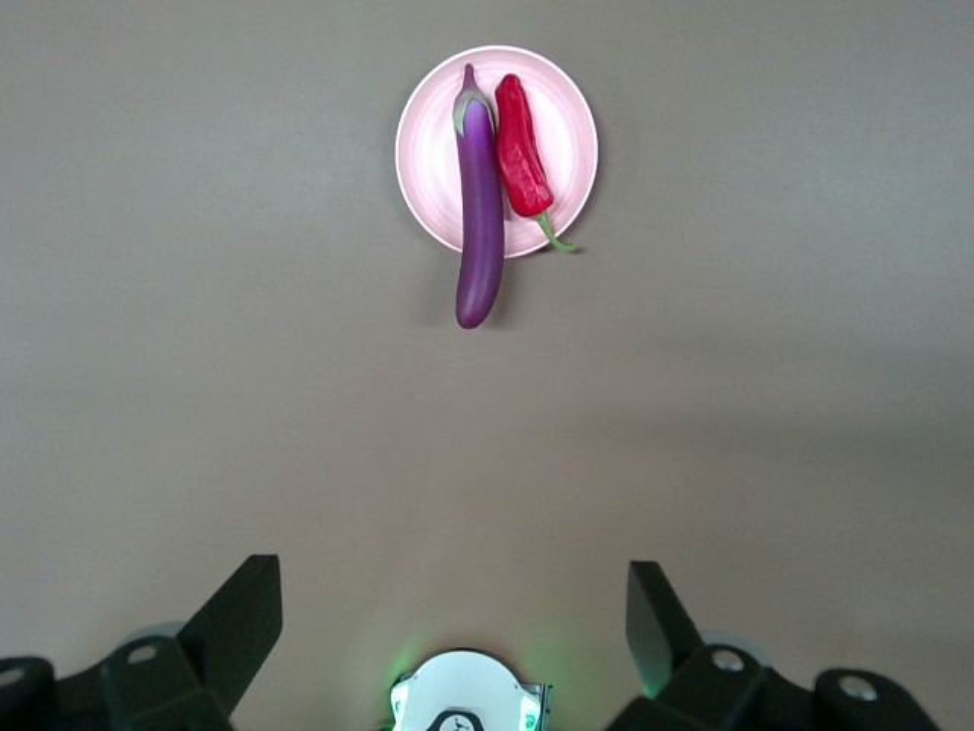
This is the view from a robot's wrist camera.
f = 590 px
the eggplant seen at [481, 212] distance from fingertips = 45 centimetres
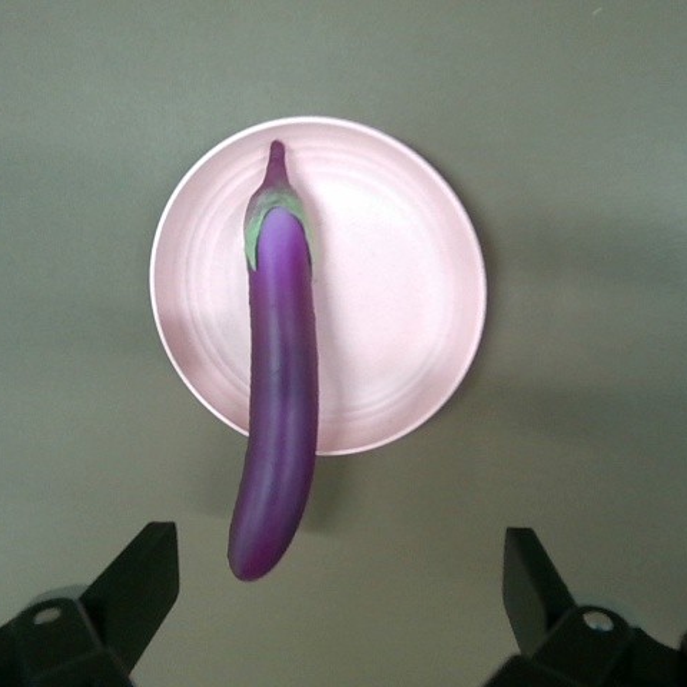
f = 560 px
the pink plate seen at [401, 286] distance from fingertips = 20 centimetres
